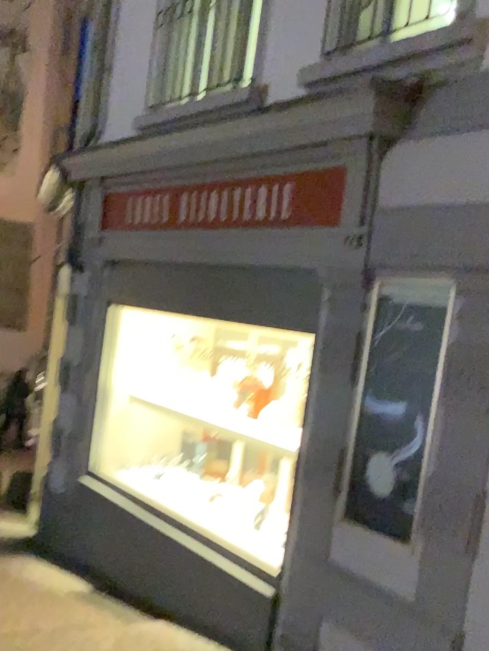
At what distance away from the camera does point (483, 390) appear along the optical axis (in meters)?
3.30

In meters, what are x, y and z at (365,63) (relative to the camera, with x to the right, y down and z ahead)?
(0.54, -1.17, 3.95)

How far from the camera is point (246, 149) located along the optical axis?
473 centimetres

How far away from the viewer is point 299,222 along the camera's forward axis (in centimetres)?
440

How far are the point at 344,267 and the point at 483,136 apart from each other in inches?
37.4

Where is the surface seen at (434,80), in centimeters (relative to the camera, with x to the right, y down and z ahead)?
(79, -102, 367)

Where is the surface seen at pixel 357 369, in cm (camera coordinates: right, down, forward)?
(51, 20, 389)

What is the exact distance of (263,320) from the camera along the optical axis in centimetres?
468

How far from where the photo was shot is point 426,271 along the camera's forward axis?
3.59 metres

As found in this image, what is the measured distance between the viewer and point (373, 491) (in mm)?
3754

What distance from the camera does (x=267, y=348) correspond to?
456 centimetres

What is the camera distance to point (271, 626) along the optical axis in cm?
412

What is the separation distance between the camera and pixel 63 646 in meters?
4.27
